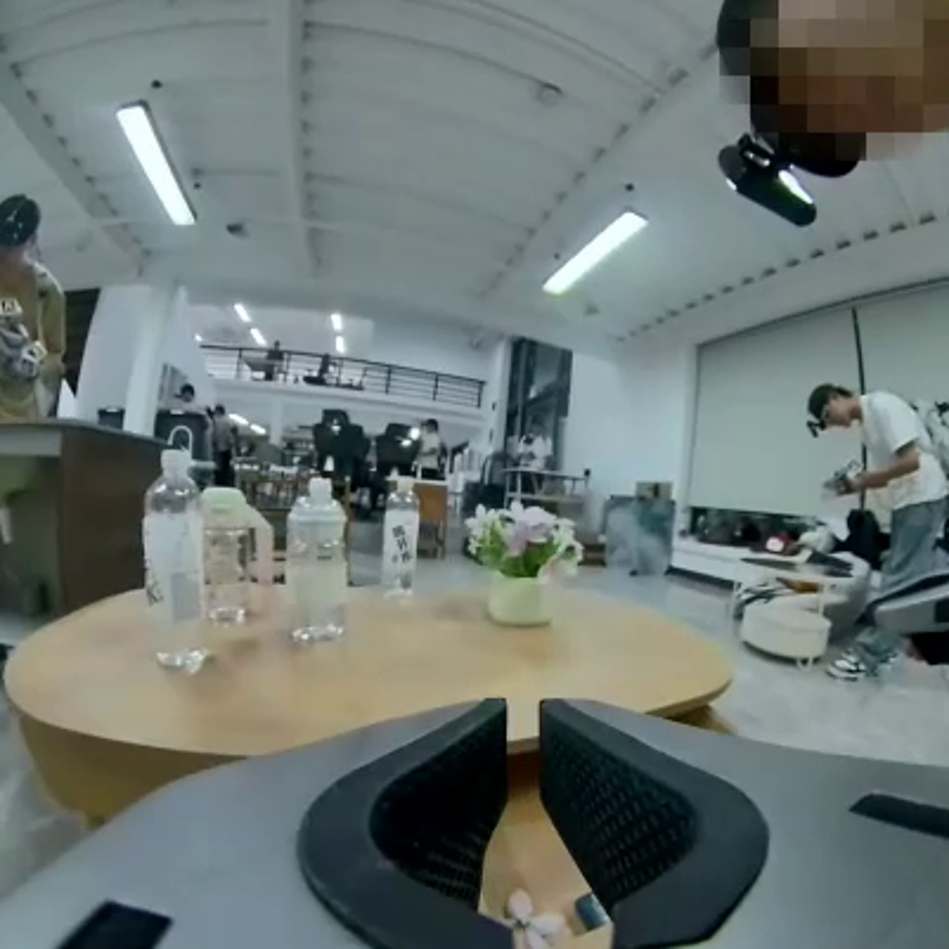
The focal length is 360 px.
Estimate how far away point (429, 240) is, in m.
2.616
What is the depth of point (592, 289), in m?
3.260
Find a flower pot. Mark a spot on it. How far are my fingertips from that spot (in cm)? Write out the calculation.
Where the fingertips would meet: at (543, 689), depth ~ 11.0 cm
Flower pot: at (519, 602), depth ~ 54.0 cm
Ahead = object depth - fingertip depth = 54.0 - 11.0 = 43.0 cm
Right of the fingertips ~ -0.7 cm
Down from the fingertips ~ 6.5 cm
Straight-line distance = sqrt(ahead**2 + right**2 + down**2) = sqrt(43.0**2 + (-0.7)**2 + 6.5**2) = 43.5 cm
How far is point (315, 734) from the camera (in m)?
0.237
